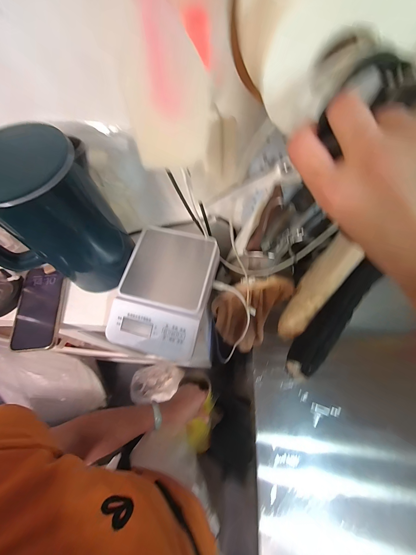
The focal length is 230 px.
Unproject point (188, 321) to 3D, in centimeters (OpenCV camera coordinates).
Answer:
(-3.3, 7.3, 38.1)

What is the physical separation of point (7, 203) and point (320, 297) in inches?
16.20

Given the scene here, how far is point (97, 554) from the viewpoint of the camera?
185 mm

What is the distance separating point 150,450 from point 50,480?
0.343m

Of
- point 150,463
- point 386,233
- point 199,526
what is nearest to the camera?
point 386,233

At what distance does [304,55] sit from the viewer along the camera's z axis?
160mm

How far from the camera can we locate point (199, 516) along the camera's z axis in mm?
379

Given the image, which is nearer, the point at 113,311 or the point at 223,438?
the point at 113,311

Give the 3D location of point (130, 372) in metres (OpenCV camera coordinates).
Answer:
(-0.475, 0.583, 1.412)

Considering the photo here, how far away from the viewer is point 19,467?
0.183m

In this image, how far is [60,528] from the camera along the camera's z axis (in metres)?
0.180

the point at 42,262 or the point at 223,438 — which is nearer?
the point at 42,262

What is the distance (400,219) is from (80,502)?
316mm

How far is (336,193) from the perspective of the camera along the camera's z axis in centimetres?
12.3

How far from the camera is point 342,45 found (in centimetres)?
15.3

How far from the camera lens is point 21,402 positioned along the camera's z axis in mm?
1079

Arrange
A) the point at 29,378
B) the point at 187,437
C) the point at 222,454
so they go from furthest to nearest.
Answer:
the point at 222,454 → the point at 29,378 → the point at 187,437

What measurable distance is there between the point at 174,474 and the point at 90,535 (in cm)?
34.2

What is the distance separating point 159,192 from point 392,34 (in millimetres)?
382

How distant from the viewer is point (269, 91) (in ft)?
0.571

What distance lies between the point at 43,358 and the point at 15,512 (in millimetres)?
1140

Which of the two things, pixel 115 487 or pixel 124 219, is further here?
pixel 124 219

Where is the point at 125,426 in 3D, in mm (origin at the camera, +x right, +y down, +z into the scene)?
(-158, 287, 445)
